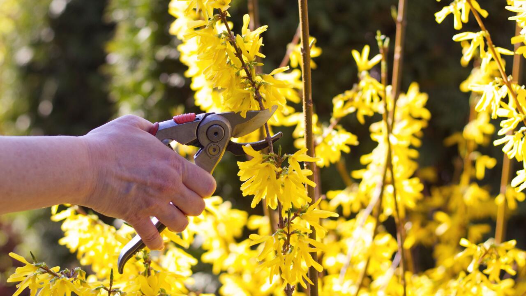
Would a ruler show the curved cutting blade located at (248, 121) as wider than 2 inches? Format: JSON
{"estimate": false}
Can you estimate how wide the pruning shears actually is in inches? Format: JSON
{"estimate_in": 2.3}
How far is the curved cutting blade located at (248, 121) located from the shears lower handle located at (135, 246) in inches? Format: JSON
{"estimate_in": 6.1}
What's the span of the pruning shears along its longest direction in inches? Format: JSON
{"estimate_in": 8.1}
